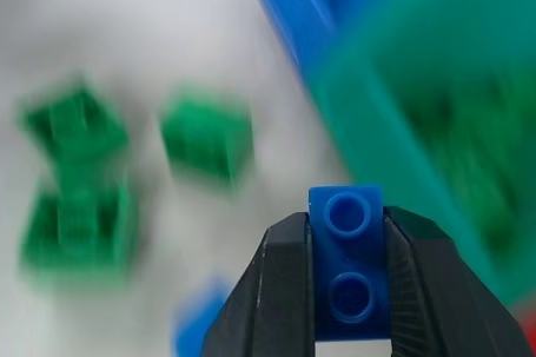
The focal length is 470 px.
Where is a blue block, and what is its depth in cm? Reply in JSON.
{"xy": [349, 264], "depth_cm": 9.2}
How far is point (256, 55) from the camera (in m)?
0.265
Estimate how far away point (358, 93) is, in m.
0.181
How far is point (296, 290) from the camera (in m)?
0.068
